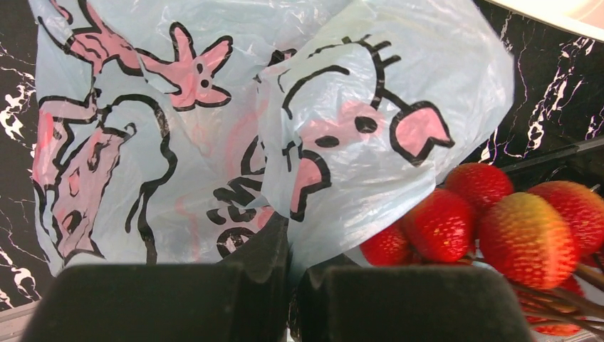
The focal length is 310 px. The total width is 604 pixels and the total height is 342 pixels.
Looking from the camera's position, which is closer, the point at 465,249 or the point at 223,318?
the point at 223,318

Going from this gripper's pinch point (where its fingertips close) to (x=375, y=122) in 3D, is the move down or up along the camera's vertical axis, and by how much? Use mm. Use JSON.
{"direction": "up", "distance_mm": 33}

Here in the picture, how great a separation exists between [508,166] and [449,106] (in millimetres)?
419

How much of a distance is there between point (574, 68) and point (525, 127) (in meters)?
0.086

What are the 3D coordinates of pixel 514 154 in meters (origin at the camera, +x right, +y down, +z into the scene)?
(0.304, -0.026, 0.424)

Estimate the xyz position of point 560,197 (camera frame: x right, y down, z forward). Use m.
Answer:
(0.123, 0.011, 0.142)

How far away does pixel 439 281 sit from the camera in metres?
0.033

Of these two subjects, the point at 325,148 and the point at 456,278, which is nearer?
the point at 456,278

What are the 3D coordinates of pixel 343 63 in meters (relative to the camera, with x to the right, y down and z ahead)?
(0.014, -0.034, 0.094)

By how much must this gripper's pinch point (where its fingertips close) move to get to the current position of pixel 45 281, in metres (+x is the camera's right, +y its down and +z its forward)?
(-0.294, 0.110, 0.210)

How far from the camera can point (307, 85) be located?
93 millimetres

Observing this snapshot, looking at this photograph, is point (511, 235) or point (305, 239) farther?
point (511, 235)

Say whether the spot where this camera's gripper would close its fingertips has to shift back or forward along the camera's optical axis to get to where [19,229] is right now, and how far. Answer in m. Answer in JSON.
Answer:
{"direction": "forward", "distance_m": 0.174}

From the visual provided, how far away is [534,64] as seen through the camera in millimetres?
366

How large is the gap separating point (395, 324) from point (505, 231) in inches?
4.98

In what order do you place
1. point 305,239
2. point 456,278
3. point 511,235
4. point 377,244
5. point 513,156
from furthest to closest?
point 513,156 → point 377,244 → point 511,235 → point 305,239 → point 456,278

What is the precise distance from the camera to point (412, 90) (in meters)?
0.095

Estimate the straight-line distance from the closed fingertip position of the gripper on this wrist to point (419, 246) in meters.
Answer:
0.066

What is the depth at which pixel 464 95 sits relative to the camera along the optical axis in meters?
0.100

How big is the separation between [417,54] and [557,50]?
0.394m

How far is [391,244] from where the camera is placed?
0.163m

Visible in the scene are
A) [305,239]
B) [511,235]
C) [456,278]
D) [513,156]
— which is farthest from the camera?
[513,156]

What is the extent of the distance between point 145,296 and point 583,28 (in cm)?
37.6

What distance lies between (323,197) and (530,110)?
0.437 m

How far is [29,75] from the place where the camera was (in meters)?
0.262

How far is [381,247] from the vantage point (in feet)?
0.541

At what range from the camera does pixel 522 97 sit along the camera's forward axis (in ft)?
1.258
